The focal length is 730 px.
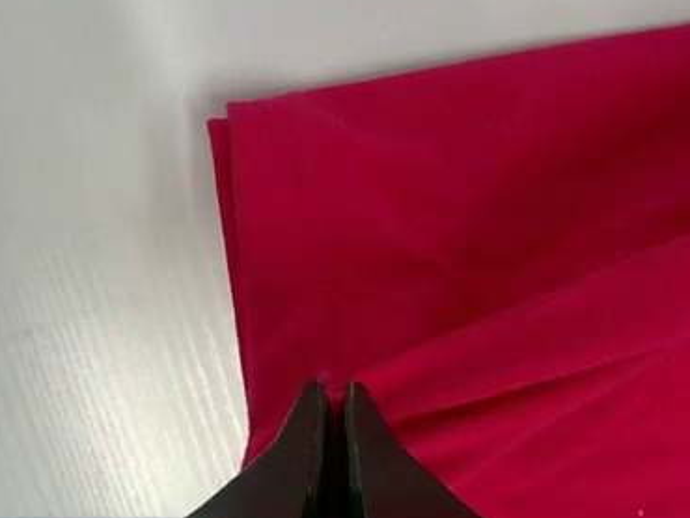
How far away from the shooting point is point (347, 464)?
0.103 meters

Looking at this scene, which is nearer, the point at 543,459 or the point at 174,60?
the point at 174,60

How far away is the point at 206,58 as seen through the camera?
21.7 centimetres

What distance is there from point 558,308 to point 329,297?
7.6cm

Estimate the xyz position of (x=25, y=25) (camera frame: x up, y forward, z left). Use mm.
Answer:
(64, 206, 88)

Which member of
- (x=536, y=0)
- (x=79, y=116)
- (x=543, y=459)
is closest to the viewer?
(x=79, y=116)

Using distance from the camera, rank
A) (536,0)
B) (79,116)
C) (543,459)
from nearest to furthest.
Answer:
(79,116)
(536,0)
(543,459)

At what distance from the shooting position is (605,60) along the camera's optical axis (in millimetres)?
240

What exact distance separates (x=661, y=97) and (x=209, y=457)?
19.2 centimetres

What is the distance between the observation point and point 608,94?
0.241 meters

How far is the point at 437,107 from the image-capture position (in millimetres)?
233

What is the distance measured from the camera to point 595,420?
0.862 feet

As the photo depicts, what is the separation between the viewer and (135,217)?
22.2 centimetres

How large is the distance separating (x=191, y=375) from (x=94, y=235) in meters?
0.053

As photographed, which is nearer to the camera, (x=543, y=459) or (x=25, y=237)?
(x=25, y=237)

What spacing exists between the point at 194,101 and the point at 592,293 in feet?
0.464

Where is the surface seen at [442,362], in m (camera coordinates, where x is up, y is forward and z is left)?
(-0.034, 0.238, -0.032)

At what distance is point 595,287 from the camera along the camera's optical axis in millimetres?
245

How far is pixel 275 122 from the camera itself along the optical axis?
22.1cm

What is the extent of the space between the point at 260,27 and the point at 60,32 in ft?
0.182

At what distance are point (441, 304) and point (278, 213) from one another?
62mm

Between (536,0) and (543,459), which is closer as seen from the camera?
(536,0)

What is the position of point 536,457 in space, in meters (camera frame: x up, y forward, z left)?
(-0.072, 0.260, -0.069)
